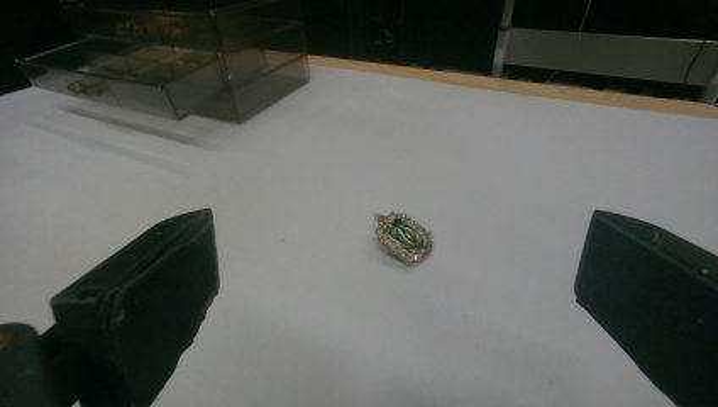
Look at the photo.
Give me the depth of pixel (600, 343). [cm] That's 17.5 cm.
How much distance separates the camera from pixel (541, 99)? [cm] That's 39.8 cm.
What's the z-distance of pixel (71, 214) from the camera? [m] Close to 0.272 m.
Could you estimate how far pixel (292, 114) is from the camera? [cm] Roughly 39.1 cm from the viewpoint.
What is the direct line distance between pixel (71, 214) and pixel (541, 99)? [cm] Looks like 44.7 cm.
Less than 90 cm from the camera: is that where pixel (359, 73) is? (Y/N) Y.
